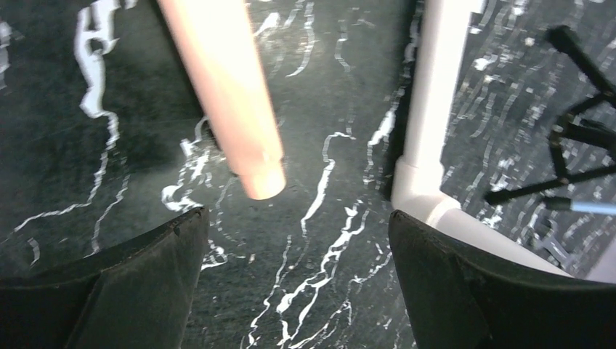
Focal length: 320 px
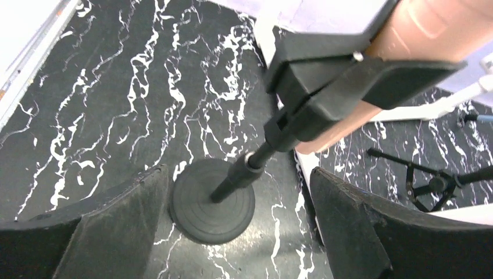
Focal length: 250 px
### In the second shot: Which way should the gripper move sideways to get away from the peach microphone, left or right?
Left

